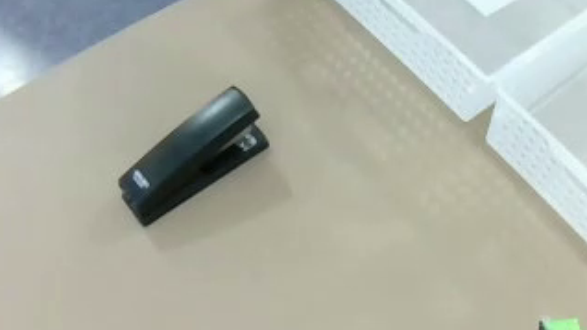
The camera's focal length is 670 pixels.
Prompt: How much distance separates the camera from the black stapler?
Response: I'd estimate 18.8 inches.

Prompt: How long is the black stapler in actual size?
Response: Roughly 4.5 inches.

